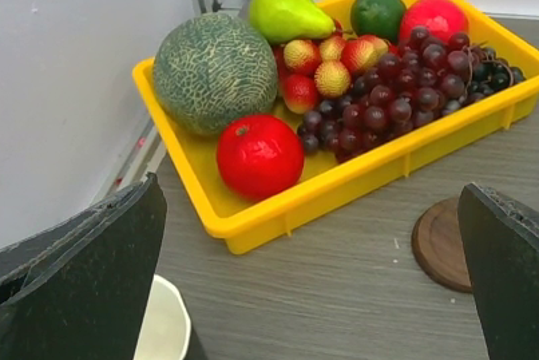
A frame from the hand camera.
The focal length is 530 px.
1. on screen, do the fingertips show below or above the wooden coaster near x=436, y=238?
above
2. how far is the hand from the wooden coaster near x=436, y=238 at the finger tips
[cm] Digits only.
30.8
